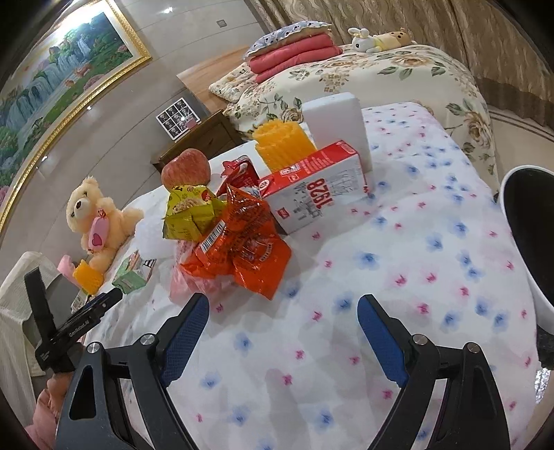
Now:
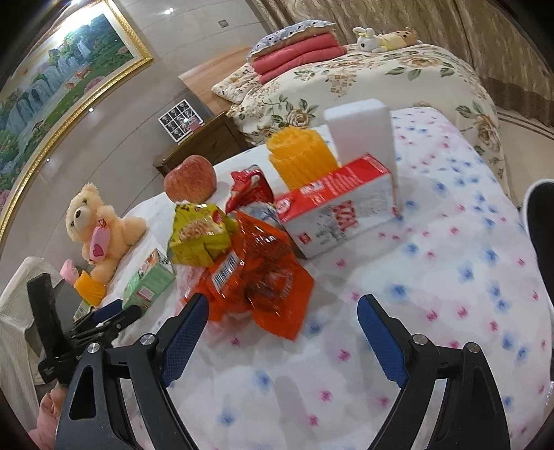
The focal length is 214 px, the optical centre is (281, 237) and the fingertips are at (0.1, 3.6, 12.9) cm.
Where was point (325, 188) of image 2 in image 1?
[301, 169]
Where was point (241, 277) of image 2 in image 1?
[226, 237]
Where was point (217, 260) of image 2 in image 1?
[205, 233]
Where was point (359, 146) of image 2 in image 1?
[333, 134]
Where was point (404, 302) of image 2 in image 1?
[373, 268]
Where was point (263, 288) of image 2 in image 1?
[245, 252]
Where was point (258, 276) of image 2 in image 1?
[241, 241]
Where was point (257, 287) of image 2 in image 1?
[240, 251]
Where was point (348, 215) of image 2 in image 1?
[322, 193]
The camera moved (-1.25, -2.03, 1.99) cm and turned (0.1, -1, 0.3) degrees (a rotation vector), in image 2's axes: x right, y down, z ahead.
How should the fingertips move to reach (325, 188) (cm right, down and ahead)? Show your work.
In image 1: (301, 169)
Lens distortion: small
With the camera's turn undone = (301, 169) rotated by (-0.1, 1, -0.3) degrees = (304, 169)
Parallax in x = 304 - 325 = -21 px
Pixels from centre = 304 - 281 = 23 px
Depth = (focal length * move right - pixels from centre * move ahead) / parallax = (214 * (-1.25) - 23 * 1.99) / (-21) = (-267.5 - 45.77) / (-21) = -313.27 / (-21) = 14.9 cm
Right of the camera ~ 3.2 cm
Down from the camera ~ -3.6 cm
Offset = (right, down, depth) - fingertips = (3.2, -3.6, 14.9) - (0.1, 3.6, 12.9) = (3.1, -7.2, 2.0) cm
If I closed now, would that point be between the fingertips? no
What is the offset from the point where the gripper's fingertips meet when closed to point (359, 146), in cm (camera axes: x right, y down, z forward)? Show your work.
In image 1: (333, 134)
Lens distortion: too large to triangulate
Estimated depth ~ 14.4 cm
Right of the camera ~ 5.9 cm
Down from the camera ~ -6.9 cm
Offset = (right, down, depth) - fingertips = (5.9, -6.9, 14.4) - (0.1, 3.6, 12.9) = (5.8, -10.5, 1.5) cm
If I closed now, would that point be between the fingertips? no
